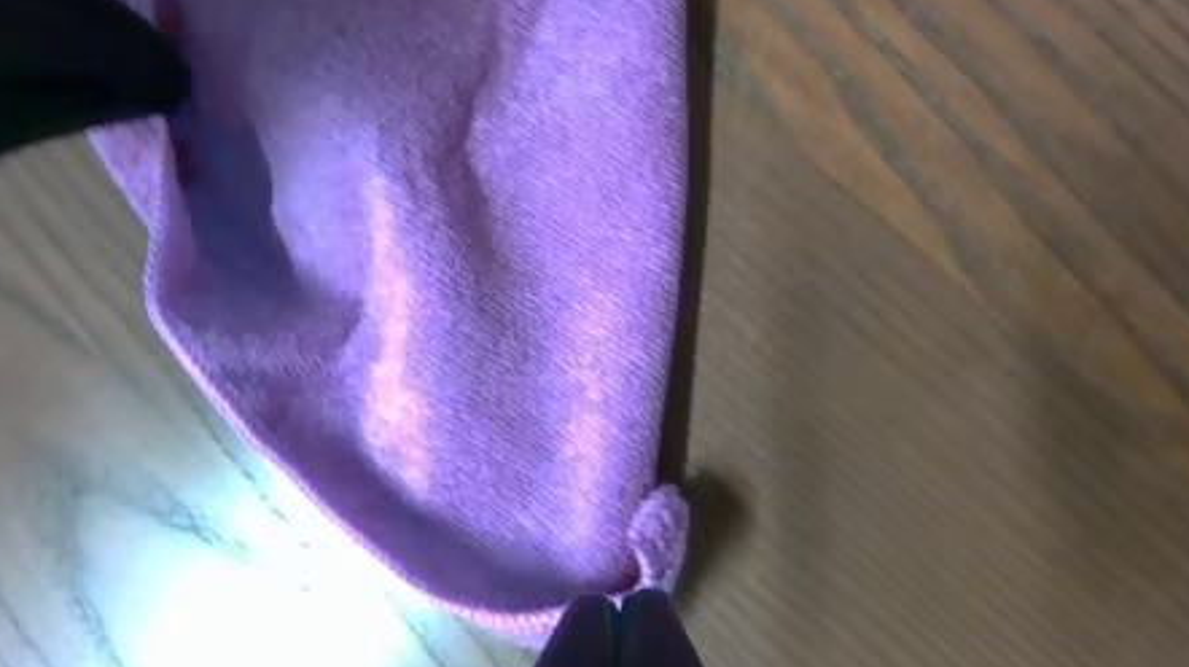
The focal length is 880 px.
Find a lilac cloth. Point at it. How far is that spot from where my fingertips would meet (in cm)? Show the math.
Where the fingertips would meet: at (611, 661), depth ≈ 9.5 cm
Lilac cloth: at (410, 184), depth ≈ 22.3 cm
Ahead = object depth − fingertip depth = 22.3 − 9.5 = 12.8 cm
Right of the fingertips ≈ -5.2 cm
Down from the fingertips ≈ -7.5 cm
Total distance = √(ahead² + right² + down²) = √(12.8² + (-5.2)² + (-7.5)²) = 15.7 cm
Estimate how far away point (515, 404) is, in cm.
23.5
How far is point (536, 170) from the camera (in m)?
0.231
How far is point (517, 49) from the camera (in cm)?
23.4
